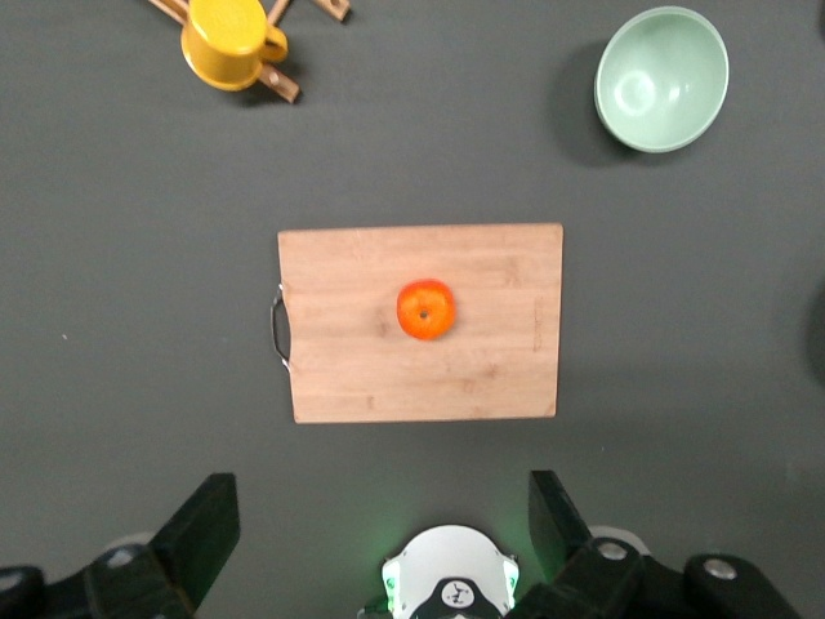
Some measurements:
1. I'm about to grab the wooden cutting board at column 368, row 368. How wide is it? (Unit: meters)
0.324 m
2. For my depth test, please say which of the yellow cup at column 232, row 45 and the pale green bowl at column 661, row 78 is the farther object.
the pale green bowl
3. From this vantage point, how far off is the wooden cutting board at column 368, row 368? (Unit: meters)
0.614 m
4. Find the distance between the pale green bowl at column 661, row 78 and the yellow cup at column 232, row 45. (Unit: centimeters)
44.2 cm
